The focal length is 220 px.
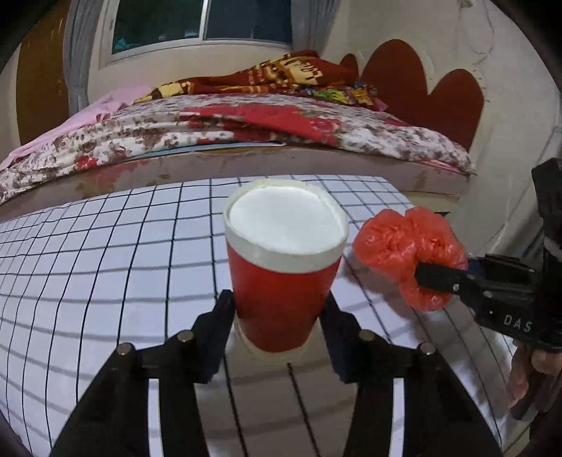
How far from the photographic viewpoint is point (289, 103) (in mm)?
586

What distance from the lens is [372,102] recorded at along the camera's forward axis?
102.5cm

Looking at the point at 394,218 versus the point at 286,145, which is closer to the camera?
the point at 394,218

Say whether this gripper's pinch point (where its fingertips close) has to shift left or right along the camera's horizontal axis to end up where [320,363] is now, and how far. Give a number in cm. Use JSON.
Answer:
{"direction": "right", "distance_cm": 3.5}

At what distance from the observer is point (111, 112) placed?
1.799 ft

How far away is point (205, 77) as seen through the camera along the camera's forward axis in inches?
39.98

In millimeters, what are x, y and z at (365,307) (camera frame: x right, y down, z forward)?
(84, 62, 180)

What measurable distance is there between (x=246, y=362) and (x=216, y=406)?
0.04 m

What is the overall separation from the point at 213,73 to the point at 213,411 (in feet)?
6.08

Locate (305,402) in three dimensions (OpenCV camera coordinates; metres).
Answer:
(0.021, 0.114, 0.118)

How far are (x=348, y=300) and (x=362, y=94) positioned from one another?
4.340ft

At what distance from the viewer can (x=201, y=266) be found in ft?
0.66

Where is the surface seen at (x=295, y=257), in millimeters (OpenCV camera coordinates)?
(7, 6, 70)

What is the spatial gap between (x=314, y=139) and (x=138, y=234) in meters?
0.35

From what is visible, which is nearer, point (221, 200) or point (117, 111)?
point (221, 200)

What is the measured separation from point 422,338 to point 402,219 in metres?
0.12

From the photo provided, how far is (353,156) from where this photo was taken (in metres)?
0.43

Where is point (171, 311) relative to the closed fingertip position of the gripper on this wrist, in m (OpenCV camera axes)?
(-0.087, 0.026, 0.030)

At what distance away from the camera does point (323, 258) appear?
74 mm

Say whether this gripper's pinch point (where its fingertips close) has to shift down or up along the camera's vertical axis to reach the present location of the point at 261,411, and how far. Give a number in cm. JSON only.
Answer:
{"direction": "down", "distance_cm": 8.1}

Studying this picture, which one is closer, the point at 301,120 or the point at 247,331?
the point at 247,331

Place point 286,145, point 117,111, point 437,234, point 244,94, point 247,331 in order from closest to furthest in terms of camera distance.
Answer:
point 247,331
point 437,234
point 286,145
point 117,111
point 244,94

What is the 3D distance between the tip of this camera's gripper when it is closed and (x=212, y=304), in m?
0.07

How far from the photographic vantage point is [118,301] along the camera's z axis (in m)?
0.16

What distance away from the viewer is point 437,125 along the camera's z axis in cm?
72.7

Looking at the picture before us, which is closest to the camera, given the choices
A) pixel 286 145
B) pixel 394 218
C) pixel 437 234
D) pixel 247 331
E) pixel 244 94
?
pixel 247 331

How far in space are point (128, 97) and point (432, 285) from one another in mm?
1411
